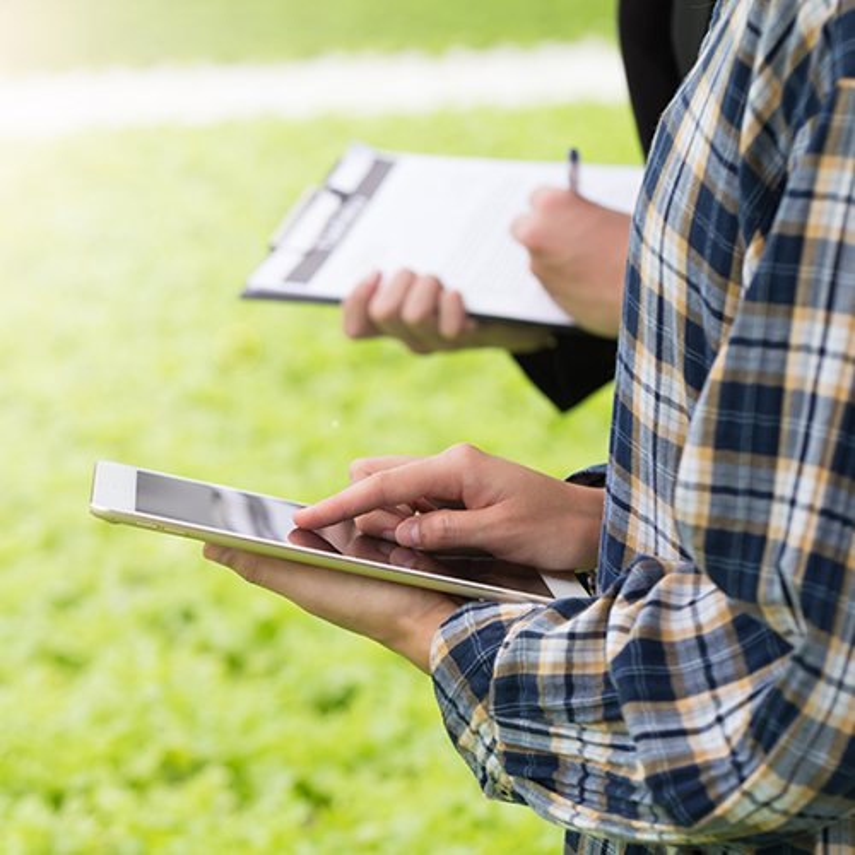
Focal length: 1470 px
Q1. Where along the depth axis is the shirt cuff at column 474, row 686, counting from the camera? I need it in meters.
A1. 0.592

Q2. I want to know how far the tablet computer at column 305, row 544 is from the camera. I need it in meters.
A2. 0.657

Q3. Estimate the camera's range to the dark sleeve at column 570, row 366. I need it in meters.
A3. 0.982

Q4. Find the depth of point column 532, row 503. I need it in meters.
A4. 0.674

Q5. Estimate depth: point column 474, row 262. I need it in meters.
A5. 0.954

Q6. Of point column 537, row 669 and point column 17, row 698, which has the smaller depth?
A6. point column 537, row 669

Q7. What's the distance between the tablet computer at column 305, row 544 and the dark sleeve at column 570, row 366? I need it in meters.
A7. 0.370

